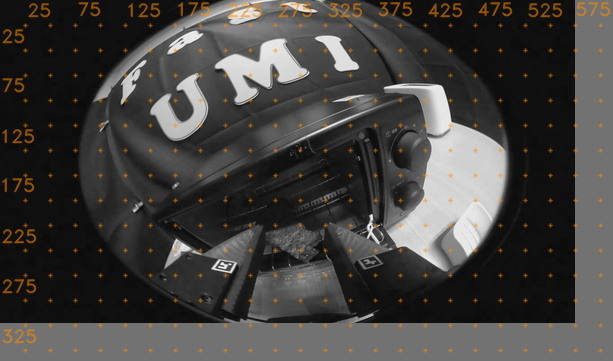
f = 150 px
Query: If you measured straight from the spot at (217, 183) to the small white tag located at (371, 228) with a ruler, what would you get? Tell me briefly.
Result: Close to 17.9 centimeters.
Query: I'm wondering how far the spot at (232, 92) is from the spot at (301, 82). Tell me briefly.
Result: ~29.4 centimeters
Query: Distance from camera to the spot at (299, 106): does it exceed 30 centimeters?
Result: yes
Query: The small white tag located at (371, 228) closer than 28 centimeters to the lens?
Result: yes
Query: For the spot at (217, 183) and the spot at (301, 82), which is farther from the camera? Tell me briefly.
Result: The spot at (301, 82), I'd say.
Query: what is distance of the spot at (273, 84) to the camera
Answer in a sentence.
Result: The depth is 51.8 centimeters.
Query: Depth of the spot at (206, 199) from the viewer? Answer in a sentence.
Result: Its depth is about 10.0 centimeters.
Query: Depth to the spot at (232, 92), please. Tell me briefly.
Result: 50.3 centimeters or so.
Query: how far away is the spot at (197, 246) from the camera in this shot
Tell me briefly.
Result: Looks like 14.1 centimeters.
